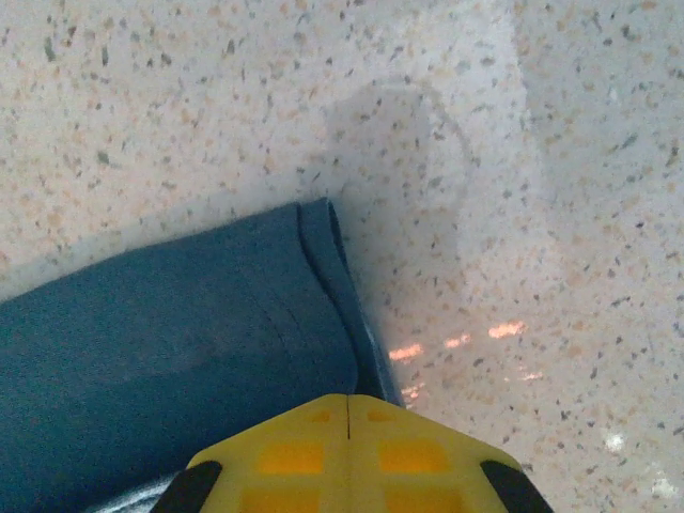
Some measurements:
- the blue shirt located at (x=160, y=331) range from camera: 5.2 inches
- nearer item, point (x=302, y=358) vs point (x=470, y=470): Point (x=470, y=470)
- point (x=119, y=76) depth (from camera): 4.6 inches
